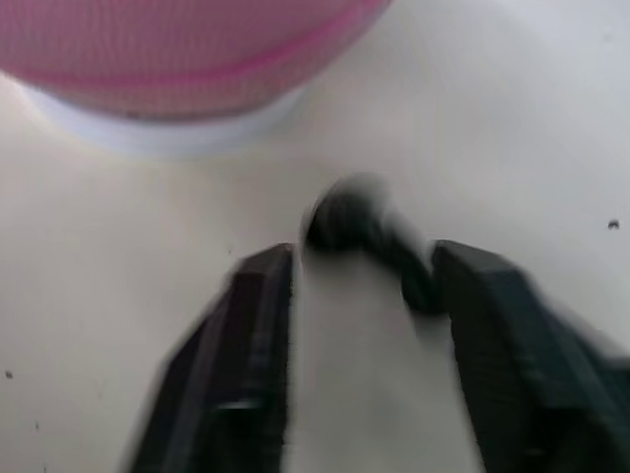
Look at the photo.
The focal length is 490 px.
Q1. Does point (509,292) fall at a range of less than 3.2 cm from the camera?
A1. no

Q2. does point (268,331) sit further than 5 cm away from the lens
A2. yes

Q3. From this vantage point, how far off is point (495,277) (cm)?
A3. 7.7

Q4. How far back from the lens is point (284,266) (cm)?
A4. 8.5

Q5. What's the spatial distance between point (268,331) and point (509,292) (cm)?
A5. 3.7

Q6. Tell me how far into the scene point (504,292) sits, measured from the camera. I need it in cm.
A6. 7.3

